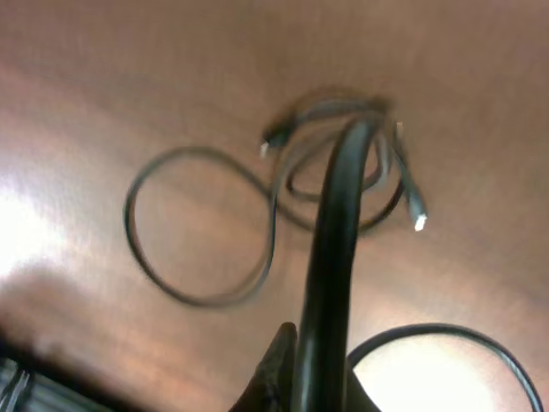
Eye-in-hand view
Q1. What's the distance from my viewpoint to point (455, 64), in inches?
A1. Approx. 15 in

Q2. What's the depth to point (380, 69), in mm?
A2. Approx. 400 mm

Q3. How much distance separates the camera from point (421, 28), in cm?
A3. Approx. 39 cm

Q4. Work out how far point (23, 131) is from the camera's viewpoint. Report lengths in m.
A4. Approx. 0.48 m

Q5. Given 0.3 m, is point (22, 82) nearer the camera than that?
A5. No

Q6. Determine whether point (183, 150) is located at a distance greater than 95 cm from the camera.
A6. No

